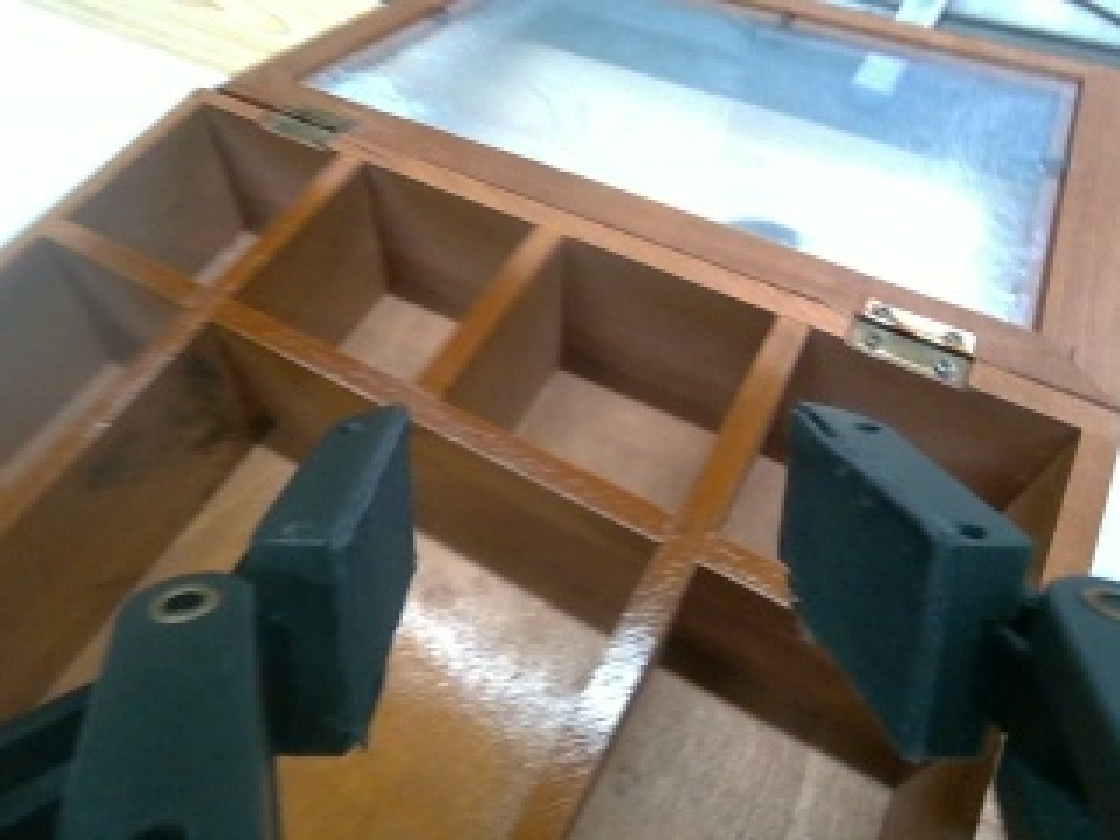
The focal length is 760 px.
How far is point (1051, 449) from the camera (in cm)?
15.8
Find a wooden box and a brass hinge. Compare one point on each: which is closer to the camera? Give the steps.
Wooden box: pixel (292, 271), depth ≈ 20.3 cm
Brass hinge: pixel (904, 341), depth ≈ 16.7 cm
Compare the depths: 16.7 < 20.3
Closer: brass hinge
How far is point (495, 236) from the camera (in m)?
0.204
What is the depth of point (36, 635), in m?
0.177
